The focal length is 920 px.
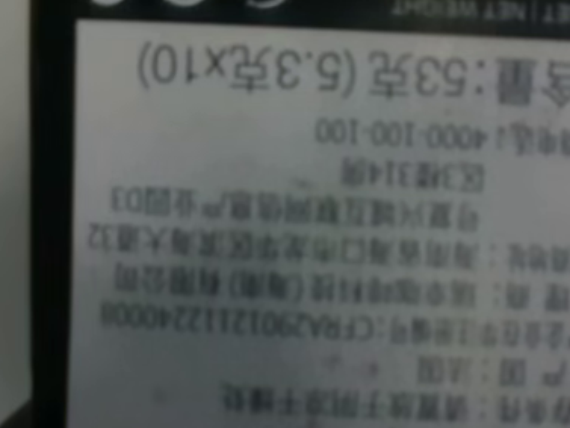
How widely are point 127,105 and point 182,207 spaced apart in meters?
0.012

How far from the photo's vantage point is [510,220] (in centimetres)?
9.5

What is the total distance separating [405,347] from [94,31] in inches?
1.80

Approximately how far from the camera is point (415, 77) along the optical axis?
0.094 metres

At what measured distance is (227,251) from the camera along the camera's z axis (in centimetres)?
9.5

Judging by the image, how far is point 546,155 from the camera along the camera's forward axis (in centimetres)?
9.5

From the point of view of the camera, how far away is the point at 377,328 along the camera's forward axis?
9.6cm

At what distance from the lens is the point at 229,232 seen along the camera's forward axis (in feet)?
0.312

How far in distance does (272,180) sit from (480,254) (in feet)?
0.075

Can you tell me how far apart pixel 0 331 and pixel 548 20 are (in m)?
0.084

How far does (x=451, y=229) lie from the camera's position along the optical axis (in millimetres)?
95

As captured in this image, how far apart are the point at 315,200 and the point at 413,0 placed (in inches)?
0.89

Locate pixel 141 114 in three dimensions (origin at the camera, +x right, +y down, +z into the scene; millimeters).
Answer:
(-15, -10, 95)

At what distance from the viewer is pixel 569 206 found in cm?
9.6

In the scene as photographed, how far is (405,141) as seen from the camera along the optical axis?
0.310 feet

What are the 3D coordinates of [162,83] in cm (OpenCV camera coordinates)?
(-1.2, -1.3, 9.5)

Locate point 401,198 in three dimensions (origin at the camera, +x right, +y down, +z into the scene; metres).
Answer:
(0.012, -0.002, 0.095)
